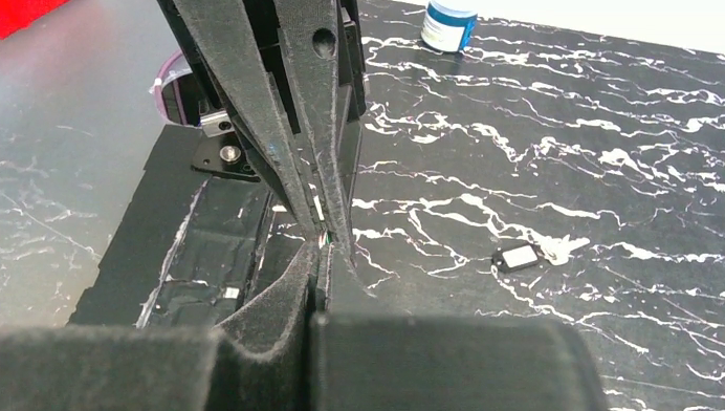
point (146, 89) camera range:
19.3 inches
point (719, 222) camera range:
18.7 inches
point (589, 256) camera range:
16.9 inches
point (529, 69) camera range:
23.4 inches
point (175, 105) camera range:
18.9 inches
